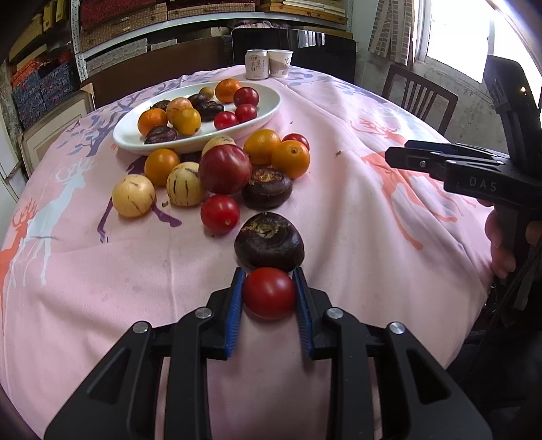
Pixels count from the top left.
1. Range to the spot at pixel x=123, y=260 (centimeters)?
13.6 centimetres
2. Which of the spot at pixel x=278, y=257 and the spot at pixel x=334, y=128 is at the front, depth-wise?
The spot at pixel x=278, y=257
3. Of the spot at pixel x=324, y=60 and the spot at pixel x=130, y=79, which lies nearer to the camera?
The spot at pixel x=130, y=79
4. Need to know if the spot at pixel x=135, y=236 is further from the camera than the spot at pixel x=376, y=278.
Yes
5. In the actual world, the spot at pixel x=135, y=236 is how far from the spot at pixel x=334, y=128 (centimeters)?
26.9 centimetres
